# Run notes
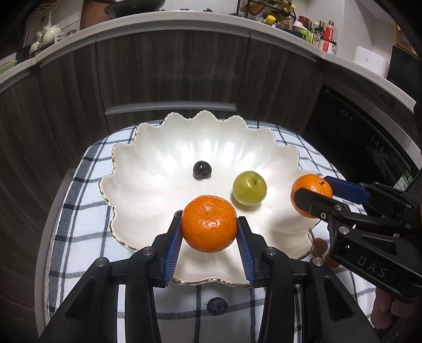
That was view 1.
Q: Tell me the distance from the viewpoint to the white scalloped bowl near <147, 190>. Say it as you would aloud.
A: twenty-two centimetres
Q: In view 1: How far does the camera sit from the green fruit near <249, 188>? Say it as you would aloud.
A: twenty centimetres
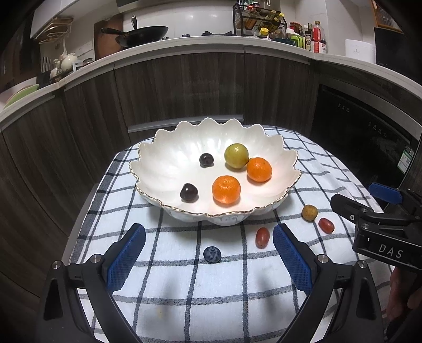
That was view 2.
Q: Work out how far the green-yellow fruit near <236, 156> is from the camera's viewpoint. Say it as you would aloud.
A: thirty centimetres
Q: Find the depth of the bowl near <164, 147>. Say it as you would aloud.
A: thirty-three centimetres
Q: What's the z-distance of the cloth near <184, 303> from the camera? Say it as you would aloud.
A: fourteen centimetres
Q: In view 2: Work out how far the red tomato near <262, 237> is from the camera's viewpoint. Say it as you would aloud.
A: nineteen centimetres
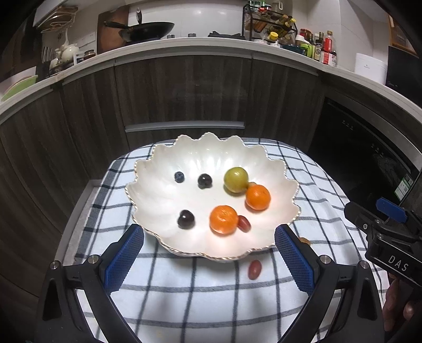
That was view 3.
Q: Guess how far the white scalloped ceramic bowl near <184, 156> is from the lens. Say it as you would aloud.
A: thirty-five centimetres
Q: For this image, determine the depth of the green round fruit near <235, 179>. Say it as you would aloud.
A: twenty-nine centimetres
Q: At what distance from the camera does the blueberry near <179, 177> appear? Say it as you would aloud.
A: thirty-three centimetres
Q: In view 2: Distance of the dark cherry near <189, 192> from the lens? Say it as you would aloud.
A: twenty-five centimetres
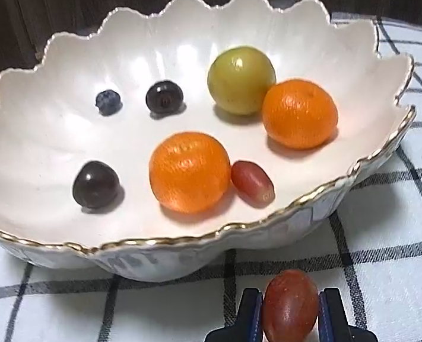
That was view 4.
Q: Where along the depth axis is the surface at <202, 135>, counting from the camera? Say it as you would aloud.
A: nineteen centimetres
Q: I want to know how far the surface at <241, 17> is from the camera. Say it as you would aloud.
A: thirty-one centimetres
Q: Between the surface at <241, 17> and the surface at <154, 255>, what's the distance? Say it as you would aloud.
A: twenty-six centimetres
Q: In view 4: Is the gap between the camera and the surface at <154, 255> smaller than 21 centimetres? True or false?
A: true
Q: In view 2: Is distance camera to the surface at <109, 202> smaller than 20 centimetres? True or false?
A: false
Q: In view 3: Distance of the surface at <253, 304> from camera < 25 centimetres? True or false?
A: true
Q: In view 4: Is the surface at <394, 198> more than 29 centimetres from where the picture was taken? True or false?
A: false
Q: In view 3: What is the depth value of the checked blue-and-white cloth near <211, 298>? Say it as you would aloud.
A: seventeen centimetres
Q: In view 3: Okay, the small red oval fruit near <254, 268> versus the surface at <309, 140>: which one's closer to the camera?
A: the small red oval fruit near <254, 268>
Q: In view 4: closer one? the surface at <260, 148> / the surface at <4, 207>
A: the surface at <4, 207>
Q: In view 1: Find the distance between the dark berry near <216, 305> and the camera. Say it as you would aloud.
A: thirteen centimetres
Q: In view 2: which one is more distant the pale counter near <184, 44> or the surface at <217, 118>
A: the surface at <217, 118>
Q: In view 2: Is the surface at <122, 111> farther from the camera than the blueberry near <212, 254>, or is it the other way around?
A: the surface at <122, 111>
